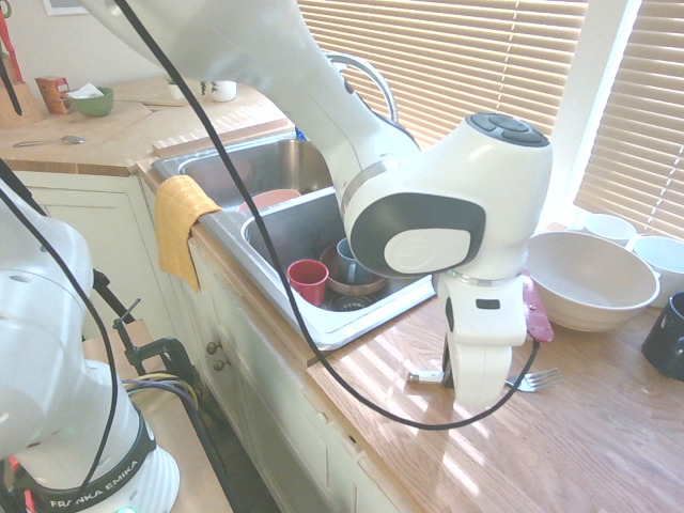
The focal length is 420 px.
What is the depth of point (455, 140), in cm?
33.2
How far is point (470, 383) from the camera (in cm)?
39.1
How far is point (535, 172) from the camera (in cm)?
32.5
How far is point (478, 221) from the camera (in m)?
0.330
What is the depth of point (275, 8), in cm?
24.4
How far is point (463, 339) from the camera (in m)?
0.373
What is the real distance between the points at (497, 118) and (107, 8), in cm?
27.8
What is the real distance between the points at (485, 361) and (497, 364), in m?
0.011
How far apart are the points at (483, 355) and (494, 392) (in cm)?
4.4
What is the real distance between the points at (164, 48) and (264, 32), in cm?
5.8
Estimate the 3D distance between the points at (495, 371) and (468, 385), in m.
0.028
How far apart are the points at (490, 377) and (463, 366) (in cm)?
2.7
